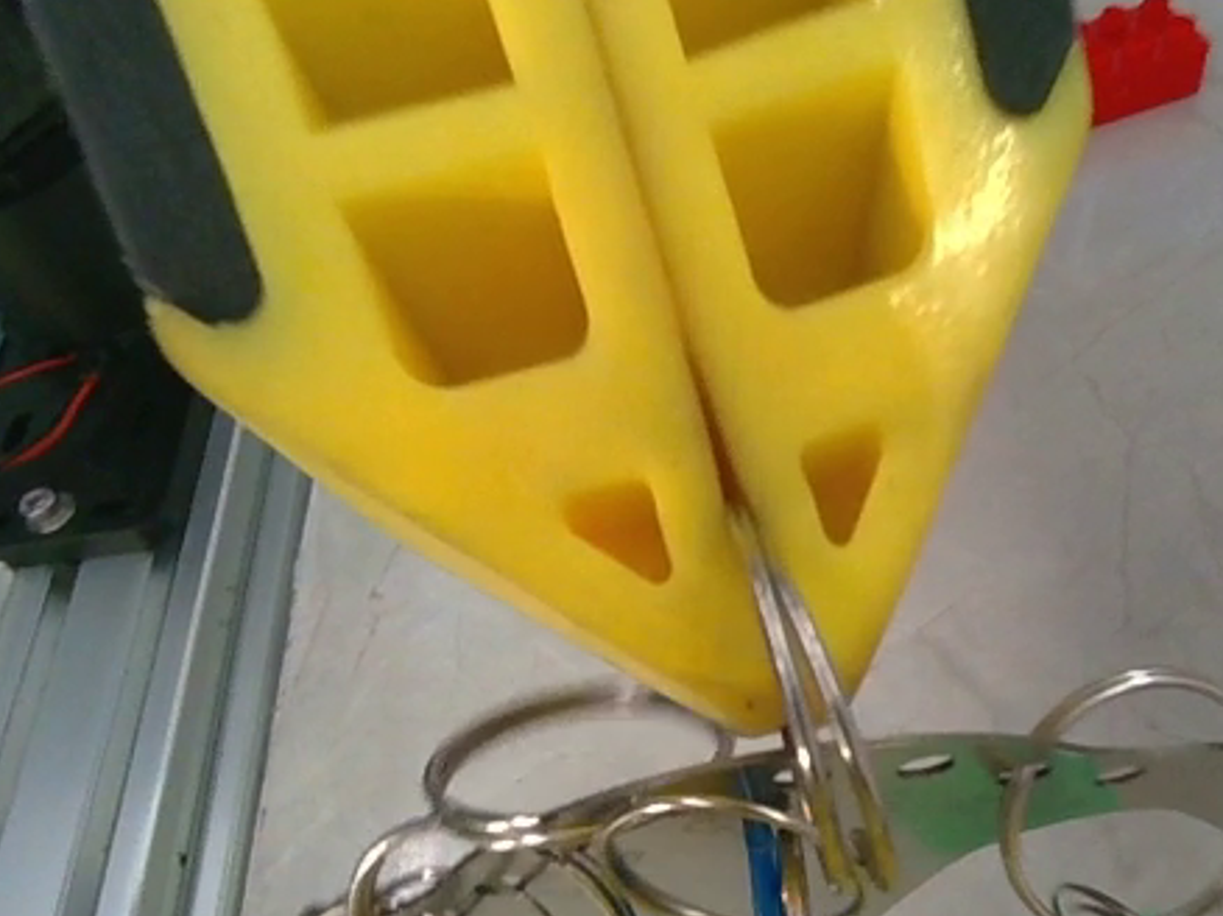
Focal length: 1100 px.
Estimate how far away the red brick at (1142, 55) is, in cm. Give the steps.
Real size ≈ 3.5 cm
Opposite edges: (1126, 6), (1159, 107)
Size in the image = sqrt((1159 - 1126)^2 + (107 - 6)^2) = 106 px
Depth = focal length * real size / size in the image = 1100 * 3.5 / 106 = 36.3 cm
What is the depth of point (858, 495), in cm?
6.5
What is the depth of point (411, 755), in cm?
26.9
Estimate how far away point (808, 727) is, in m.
0.065
